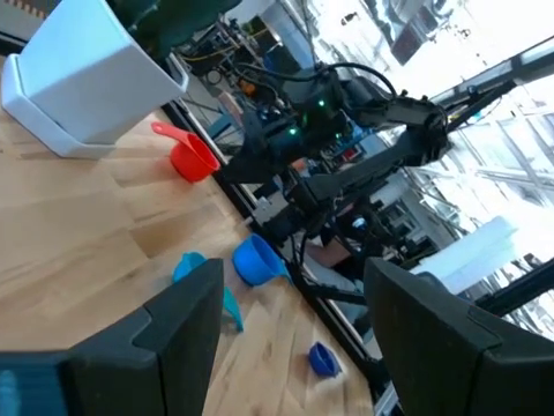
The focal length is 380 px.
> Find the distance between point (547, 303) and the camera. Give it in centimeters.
398.5
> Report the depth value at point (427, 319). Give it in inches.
2.9
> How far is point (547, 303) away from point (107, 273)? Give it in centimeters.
482.2
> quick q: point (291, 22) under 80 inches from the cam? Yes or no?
No
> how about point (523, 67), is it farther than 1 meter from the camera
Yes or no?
Yes
